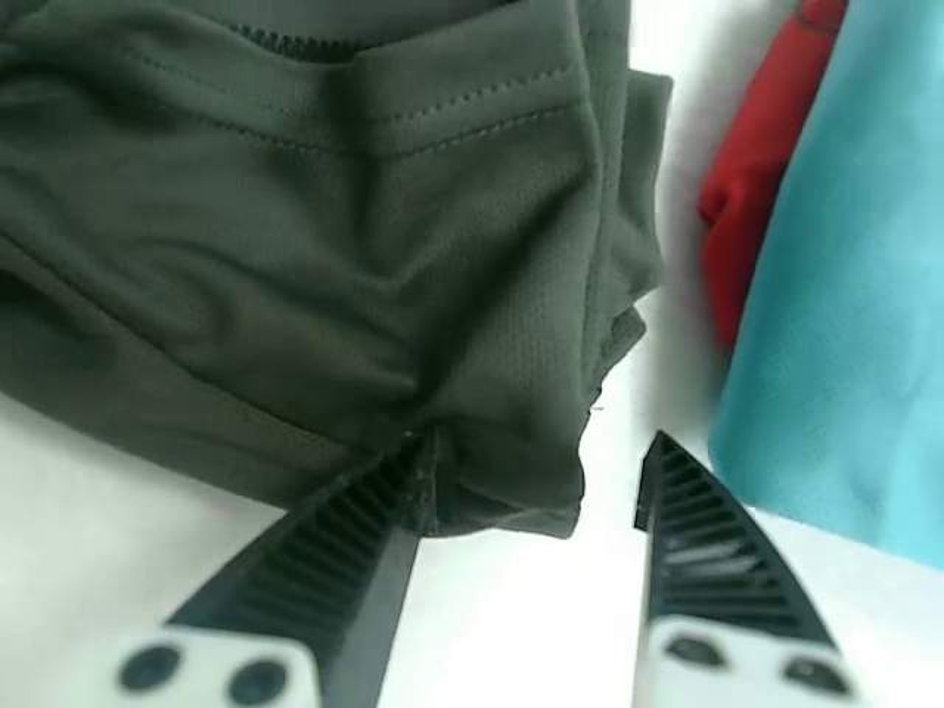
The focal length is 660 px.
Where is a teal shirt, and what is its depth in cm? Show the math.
Location: (856, 295)
Endpoints: (826, 71), (826, 528)
Span in pixels = 528 - 71 = 457 px
Actual span ≈ 9.4 cm
Depth = focal length × actual span / span in pixels = 660 × 9.4 / 457 = 13.6 cm
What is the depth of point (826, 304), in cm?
12.7
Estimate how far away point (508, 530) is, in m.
0.14
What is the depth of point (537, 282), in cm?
12.4
